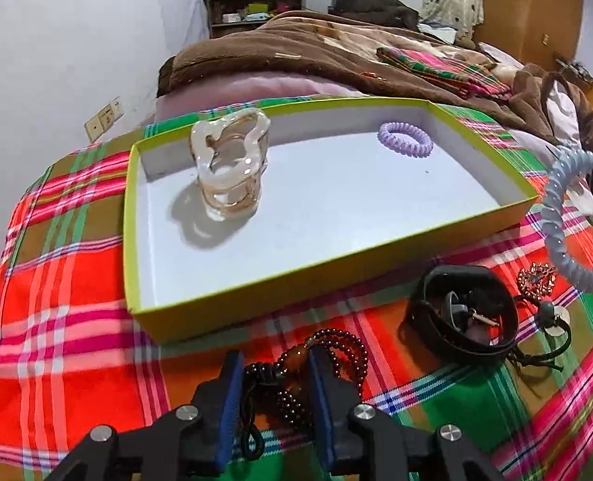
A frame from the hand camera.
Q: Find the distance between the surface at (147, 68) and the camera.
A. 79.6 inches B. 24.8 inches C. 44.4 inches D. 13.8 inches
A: C.
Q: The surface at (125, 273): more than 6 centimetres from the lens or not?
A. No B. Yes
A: B.
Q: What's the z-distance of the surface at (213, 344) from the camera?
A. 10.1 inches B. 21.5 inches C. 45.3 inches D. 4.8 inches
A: D.
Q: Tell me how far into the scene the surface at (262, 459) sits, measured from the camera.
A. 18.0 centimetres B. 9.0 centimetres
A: B.
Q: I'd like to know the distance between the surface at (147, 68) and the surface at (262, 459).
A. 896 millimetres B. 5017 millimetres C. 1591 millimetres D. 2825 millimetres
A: C.
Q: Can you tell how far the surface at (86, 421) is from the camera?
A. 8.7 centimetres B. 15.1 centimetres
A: A.
